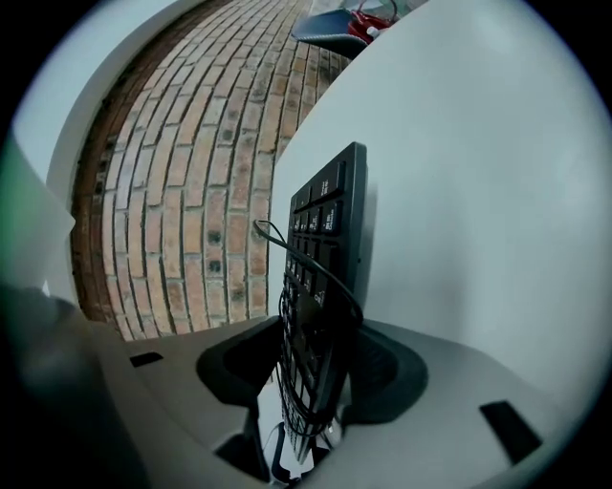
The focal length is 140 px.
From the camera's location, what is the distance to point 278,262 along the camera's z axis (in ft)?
1.19

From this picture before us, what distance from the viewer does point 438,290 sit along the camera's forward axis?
5.6 centimetres

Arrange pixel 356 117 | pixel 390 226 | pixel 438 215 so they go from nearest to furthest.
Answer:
1. pixel 438 215
2. pixel 390 226
3. pixel 356 117

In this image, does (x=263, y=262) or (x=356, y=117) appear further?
(x=263, y=262)

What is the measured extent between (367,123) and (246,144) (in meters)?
0.43

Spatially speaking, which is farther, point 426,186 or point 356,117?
point 356,117

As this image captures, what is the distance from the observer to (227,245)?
41.9cm

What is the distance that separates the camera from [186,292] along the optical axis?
37.1 centimetres

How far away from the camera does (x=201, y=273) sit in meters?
0.39

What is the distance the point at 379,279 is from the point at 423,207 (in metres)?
0.05

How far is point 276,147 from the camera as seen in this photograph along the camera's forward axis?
1.381ft

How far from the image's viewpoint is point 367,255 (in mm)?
102

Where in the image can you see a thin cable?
[320,267]

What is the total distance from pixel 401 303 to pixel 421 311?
0.53 inches

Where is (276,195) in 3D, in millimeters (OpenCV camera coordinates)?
(-83, -143, 390)

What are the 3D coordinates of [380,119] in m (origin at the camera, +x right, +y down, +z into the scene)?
(0.057, -0.098, 0.084)

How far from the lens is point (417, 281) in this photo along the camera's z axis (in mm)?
67

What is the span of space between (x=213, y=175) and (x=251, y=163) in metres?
0.12
